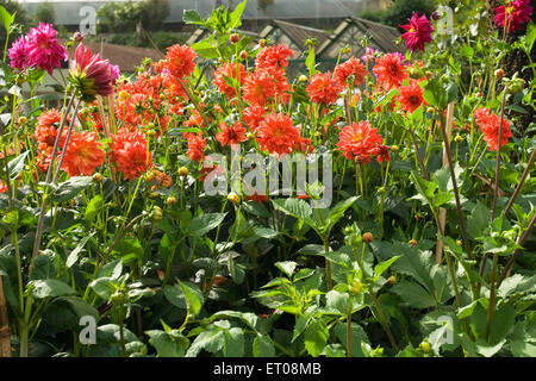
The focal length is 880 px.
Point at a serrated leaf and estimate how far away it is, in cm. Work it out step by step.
Pixel: (413, 294)
Endpoints: (393, 286), (435, 305)
Size in pixels = √((435 - 393)² + (305 - 286)²) = 46 px
True size ≈ 8.4 cm
Distance = focal length × true size / size in pixels = 880 × 8.4 / 46 = 160.7 cm
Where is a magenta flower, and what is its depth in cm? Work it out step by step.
Pixel: (92, 74)
Endpoints: (76, 48), (105, 95)
Size in pixels = √((105 - 76)² + (95 - 48)²) = 55 px
True size ≈ 10.3 cm
Distance = focal length × true size / size in pixels = 880 × 10.3 / 55 = 164.8 cm
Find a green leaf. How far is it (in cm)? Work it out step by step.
Pixel: (68, 312)
Endpoints: (43, 314), (98, 311)
Size in pixels = √((98 - 43)² + (314 - 311)²) = 55 px
True size ≈ 9.5 cm
Distance = focal length × true size / size in pixels = 880 × 9.5 / 55 = 152.0 cm
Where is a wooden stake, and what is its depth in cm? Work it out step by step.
Pixel: (444, 164)
Endpoints: (438, 262), (452, 102)
Size in pixels = √((452 - 438)² + (262 - 102)²) = 161 px
True size ≈ 30.8 cm
Distance = focal length × true size / size in pixels = 880 × 30.8 / 161 = 168.3 cm
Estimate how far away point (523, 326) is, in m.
1.510
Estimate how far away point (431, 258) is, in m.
1.688
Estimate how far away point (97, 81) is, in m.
1.634
